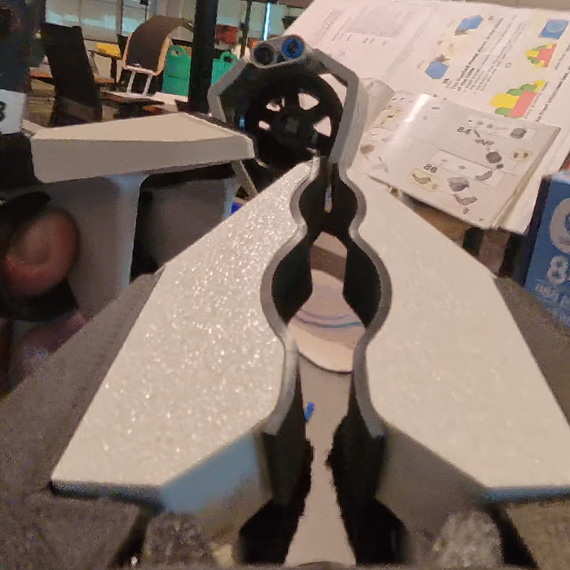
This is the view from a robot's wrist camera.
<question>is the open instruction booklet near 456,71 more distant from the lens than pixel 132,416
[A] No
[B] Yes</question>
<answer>[B] Yes</answer>
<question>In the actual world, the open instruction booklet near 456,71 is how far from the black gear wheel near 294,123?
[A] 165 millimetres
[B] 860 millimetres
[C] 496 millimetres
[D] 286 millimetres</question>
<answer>[C] 496 millimetres</answer>
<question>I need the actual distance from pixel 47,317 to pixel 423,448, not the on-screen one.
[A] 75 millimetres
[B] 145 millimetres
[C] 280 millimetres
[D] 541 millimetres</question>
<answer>[B] 145 millimetres</answer>
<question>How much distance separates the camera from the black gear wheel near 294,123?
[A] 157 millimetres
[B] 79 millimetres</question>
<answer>[A] 157 millimetres</answer>
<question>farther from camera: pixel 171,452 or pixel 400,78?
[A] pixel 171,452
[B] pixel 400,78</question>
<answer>[B] pixel 400,78</answer>
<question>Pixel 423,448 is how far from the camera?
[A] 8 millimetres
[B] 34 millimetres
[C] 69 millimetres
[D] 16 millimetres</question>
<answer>[C] 69 millimetres</answer>
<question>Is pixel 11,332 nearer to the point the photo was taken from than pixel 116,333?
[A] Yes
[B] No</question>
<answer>[B] No</answer>
